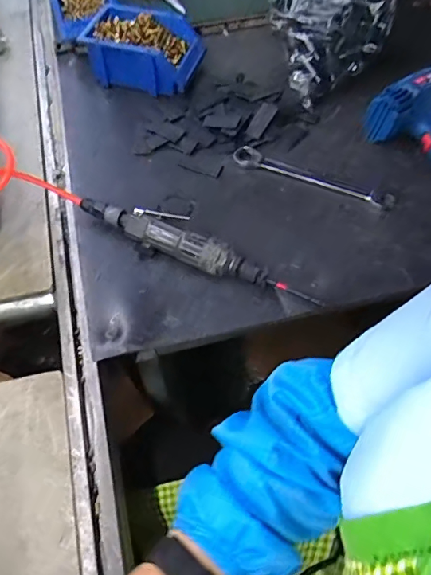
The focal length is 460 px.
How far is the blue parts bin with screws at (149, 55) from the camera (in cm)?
77.0
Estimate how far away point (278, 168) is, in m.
0.658
